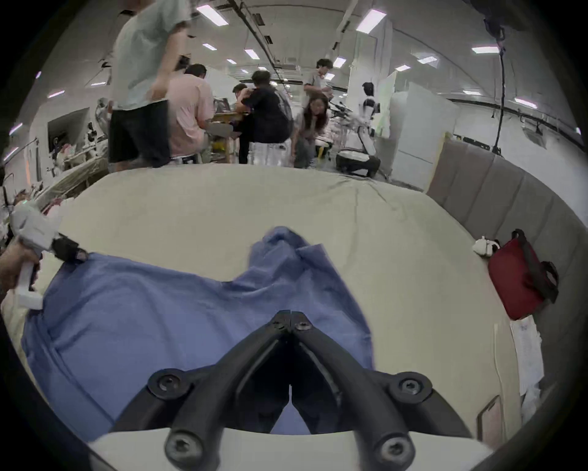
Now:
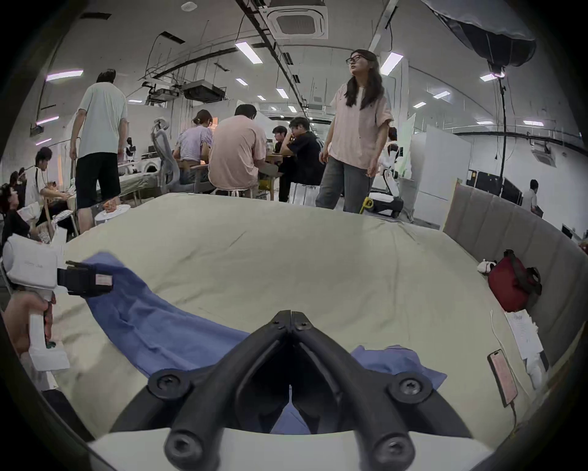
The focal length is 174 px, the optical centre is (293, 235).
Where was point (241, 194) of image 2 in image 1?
[185, 161]
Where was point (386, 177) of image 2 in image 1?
[361, 134]
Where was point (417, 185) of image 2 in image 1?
[396, 145]
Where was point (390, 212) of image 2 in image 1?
[365, 171]
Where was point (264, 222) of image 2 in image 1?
[170, 190]
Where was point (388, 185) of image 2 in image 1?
[363, 143]
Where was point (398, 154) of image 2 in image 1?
[375, 110]
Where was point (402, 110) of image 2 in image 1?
[382, 71]
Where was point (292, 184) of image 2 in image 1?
[251, 144]
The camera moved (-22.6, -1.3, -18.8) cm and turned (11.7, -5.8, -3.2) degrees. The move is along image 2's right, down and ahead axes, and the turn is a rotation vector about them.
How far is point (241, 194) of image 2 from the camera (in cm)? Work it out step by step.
Same point in image 1: (185, 161)
Lens distortion: too large to triangulate
Depth by eye ≈ 152.0 cm
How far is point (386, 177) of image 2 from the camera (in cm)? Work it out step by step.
Same point in image 1: (361, 134)
Lens distortion: too large to triangulate
Depth by eye ≈ 262.8 cm
